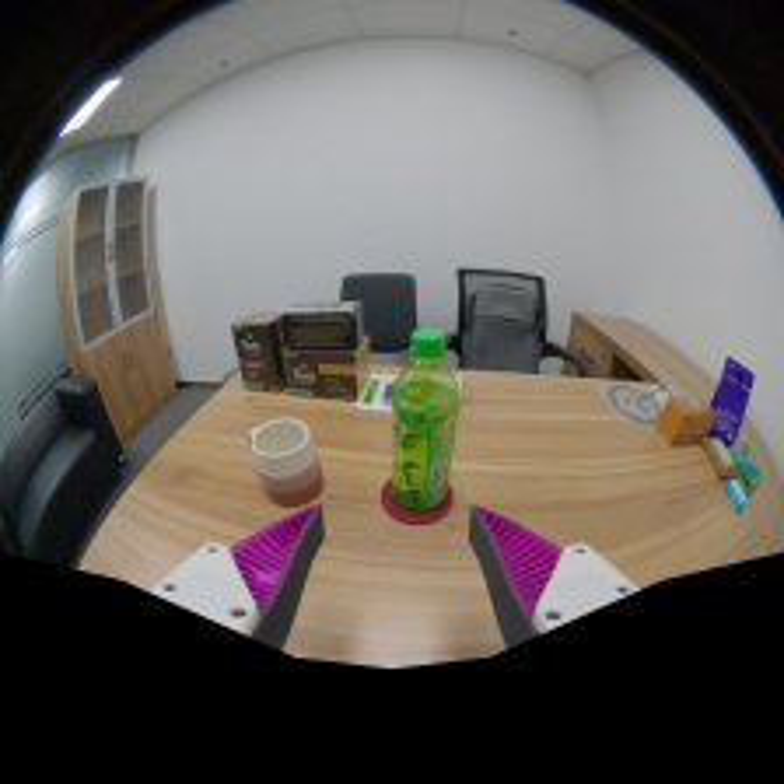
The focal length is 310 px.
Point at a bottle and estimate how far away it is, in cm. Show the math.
Position in the image: (421, 428)
Opposite edges: (393, 420), (456, 420)
Apparent span = 456 − 393 = 63 px
Actual span ≈ 5.8 cm
Distance from the camera = focal length × actual span ÷ apparent span = 310 × 5.8 ÷ 63 = 28.5 cm
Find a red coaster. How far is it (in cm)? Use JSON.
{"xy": [418, 516], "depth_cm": 32.7}
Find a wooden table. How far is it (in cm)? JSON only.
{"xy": [526, 456], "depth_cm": 41.1}
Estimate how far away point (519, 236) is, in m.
1.361
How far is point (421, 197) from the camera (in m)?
1.336
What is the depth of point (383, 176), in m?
1.299
